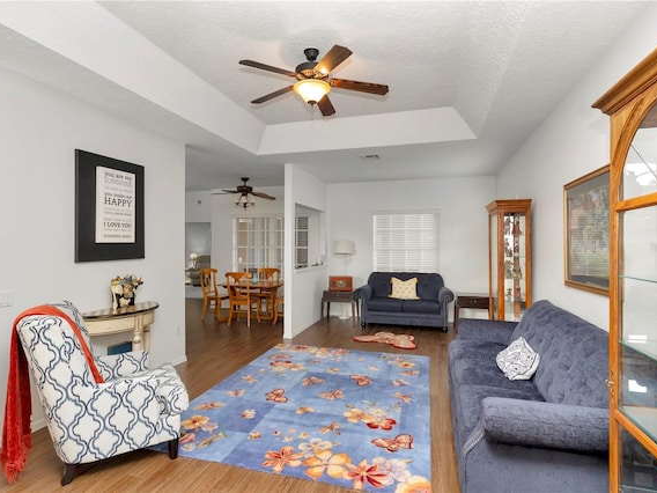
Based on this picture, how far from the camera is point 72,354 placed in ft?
6.79

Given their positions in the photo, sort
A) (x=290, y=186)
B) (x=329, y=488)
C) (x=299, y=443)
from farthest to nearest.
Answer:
(x=290, y=186)
(x=299, y=443)
(x=329, y=488)

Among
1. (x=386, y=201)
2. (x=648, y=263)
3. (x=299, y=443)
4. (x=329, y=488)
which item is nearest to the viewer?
(x=648, y=263)

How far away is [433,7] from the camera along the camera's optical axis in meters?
2.38

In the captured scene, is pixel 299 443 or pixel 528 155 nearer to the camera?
pixel 299 443

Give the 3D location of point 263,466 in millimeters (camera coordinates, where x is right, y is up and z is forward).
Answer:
(-415, -1394, 2326)

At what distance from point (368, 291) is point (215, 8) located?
4.92 metres

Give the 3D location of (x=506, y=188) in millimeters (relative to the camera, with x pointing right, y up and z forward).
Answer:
(2739, 902, 5758)

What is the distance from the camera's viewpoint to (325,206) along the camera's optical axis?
753cm

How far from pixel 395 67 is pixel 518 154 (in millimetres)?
2564

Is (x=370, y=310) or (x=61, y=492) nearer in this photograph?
(x=61, y=492)

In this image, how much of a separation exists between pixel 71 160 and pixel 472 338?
13.0 ft

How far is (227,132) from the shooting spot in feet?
13.8

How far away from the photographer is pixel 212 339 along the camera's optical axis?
5.52m

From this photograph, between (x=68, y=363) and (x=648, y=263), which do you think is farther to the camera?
(x=68, y=363)

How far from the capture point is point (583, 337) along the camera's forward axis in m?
2.21

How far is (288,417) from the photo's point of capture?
9.76ft

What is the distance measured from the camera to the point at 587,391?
6.20ft

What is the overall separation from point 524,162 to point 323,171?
119 inches

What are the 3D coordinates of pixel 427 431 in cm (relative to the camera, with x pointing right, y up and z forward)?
(74, -138, 277)

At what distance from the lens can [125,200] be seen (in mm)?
3550

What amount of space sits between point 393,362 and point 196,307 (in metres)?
5.80

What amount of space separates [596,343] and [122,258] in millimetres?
3791
